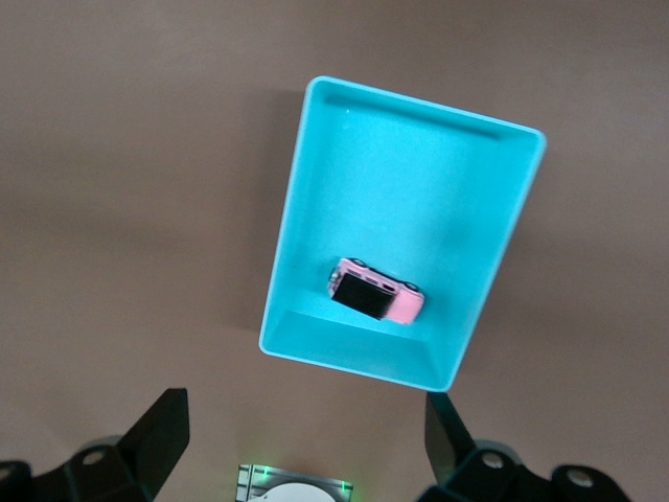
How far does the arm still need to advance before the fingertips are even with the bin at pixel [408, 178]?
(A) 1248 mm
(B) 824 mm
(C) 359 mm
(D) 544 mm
C

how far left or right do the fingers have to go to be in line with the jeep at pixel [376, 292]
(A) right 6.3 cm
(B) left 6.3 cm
A

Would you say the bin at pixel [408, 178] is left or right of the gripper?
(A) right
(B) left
A

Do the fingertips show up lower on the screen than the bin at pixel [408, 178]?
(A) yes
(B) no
A

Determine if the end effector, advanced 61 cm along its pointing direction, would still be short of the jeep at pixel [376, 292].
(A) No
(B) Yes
A

